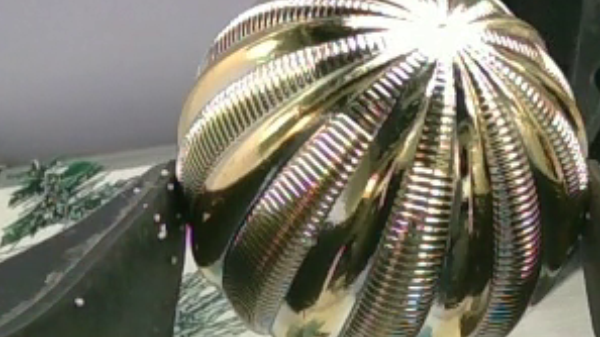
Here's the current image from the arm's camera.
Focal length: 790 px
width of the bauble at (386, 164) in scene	7 cm
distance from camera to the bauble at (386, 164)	13 cm
